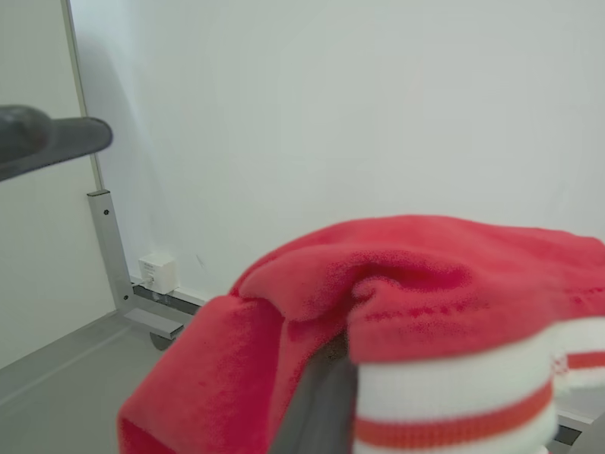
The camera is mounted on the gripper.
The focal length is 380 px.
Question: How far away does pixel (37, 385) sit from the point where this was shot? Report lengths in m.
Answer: 0.874

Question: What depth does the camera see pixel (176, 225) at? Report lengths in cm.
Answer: 103.1

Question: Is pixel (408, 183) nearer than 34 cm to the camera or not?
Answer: no

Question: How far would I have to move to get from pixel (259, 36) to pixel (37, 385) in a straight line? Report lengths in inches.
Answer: 34.0

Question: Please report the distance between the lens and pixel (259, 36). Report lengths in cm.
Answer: 73.5

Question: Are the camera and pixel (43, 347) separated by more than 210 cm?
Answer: no

